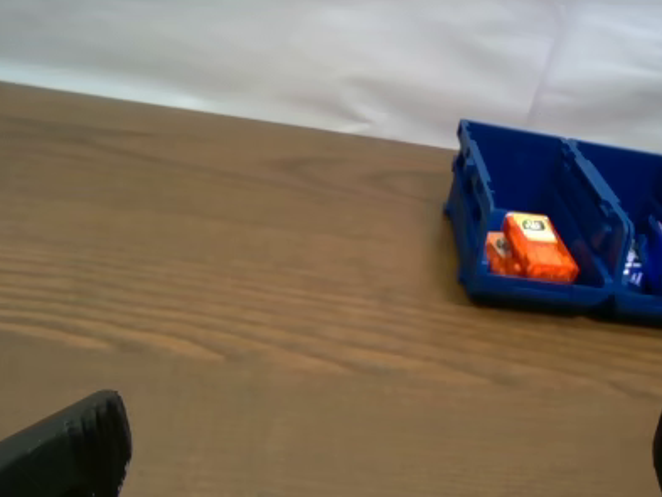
[INFO] the tray at (528, 287) camera distance: 362 mm.
[INFO] point-to-point distance the tray at (528, 287)–the spot at (615, 378): 81 mm.
[INFO] straight-line distance the spot at (427, 418) to the spot at (36, 133): 432 mm.
